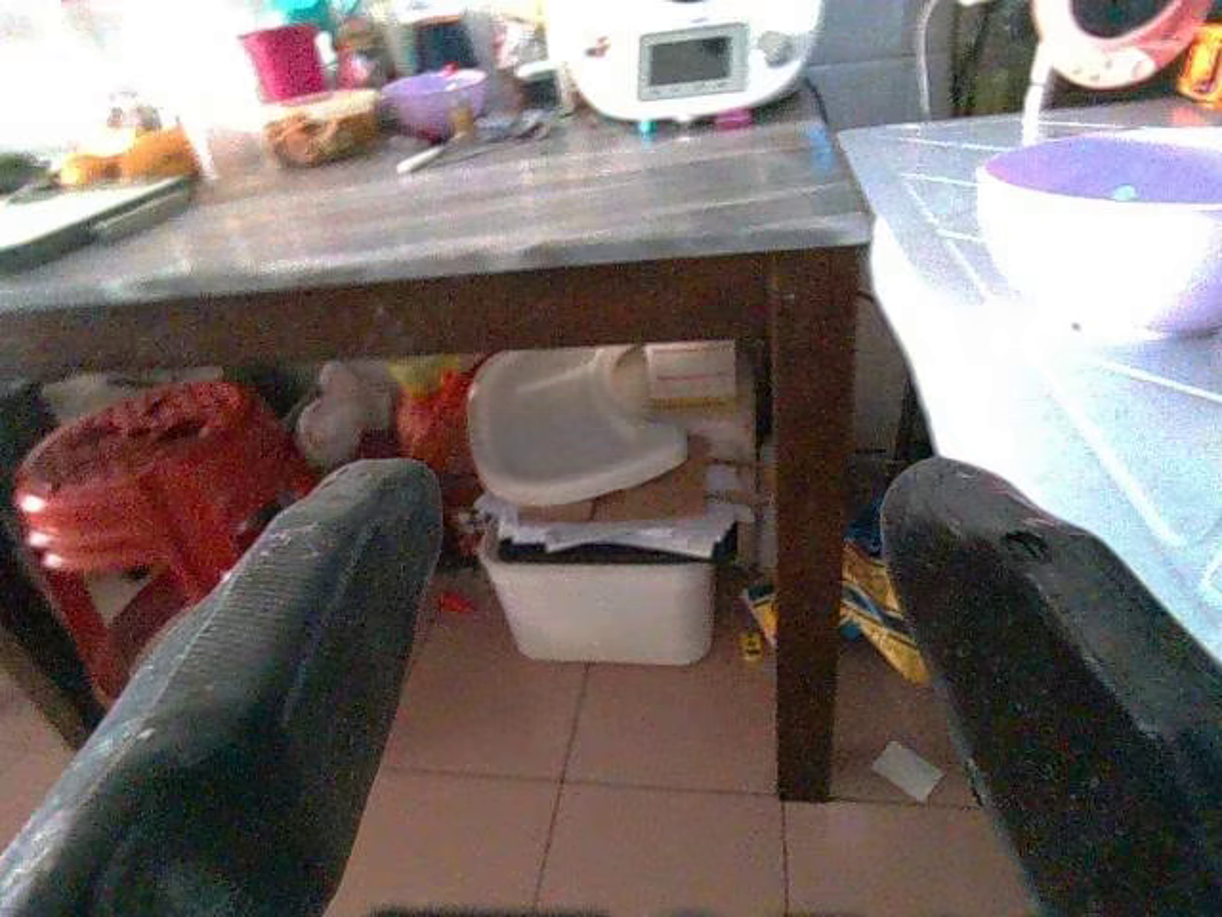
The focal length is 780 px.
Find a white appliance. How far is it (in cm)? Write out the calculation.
Pixel: (680, 62)
Endpoints: (562, 61), (804, 61)
Size in the image = 804 − 562 = 242 px
True size ≈ 27.2 cm
Distance = focal length × true size / size in the image = 780 × 27.2 / 242 = 87.7 cm
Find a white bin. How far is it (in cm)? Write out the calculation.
Pixel: (575, 612)
Endpoints: (499, 597), (710, 621)
Size in the image = √((710 − 499)² + (621 − 597)²) = 212 px
True size ≈ 29.8 cm
Distance = focal length × true size / size in the image = 780 × 29.8 / 212 = 109.6 cm
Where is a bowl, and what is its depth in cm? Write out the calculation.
Pixel: (422, 100)
Endpoints: (393, 109), (484, 101)
Size in the image = √((484 − 393)² + (109 − 101)²) = 91 px
True size ≈ 11.7 cm
Distance = focal length × true size / size in the image = 780 × 11.7 / 91 = 100.3 cm
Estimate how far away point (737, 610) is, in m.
1.19
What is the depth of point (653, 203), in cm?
61.2
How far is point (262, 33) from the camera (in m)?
1.00
